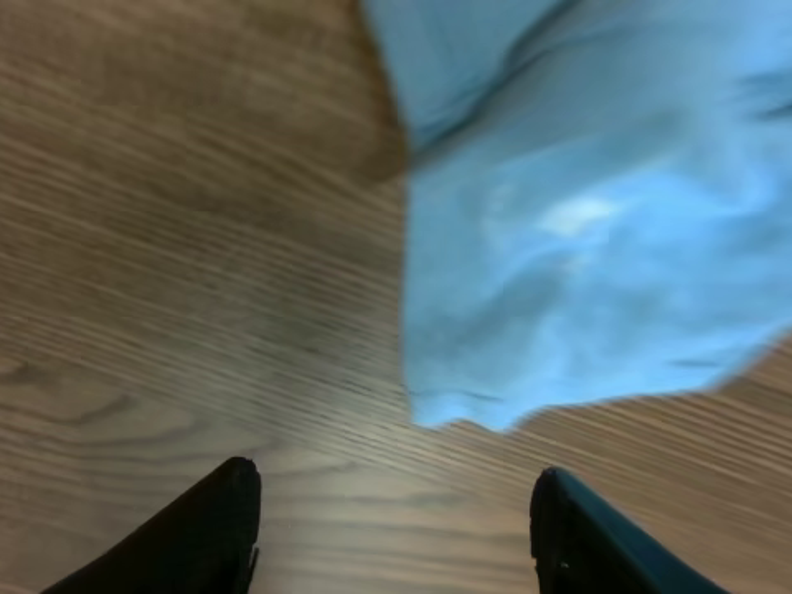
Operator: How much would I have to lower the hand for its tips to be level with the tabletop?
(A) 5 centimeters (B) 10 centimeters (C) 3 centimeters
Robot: B
